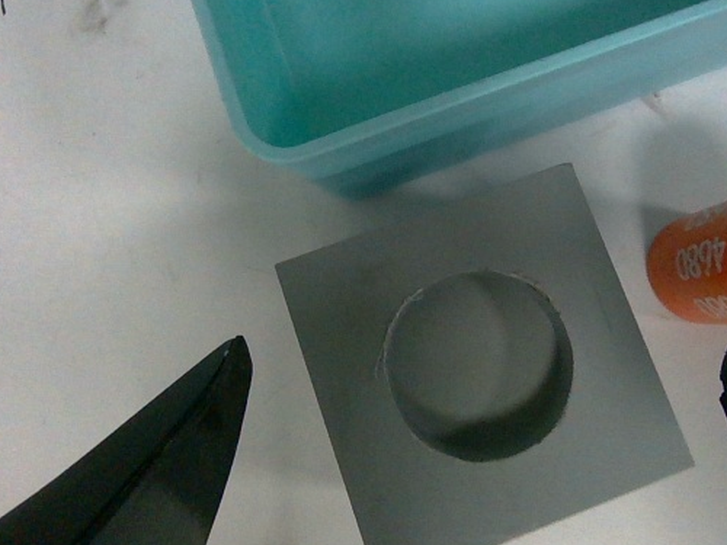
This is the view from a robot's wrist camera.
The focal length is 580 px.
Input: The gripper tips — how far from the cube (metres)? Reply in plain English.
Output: Approximately 0.068 m.
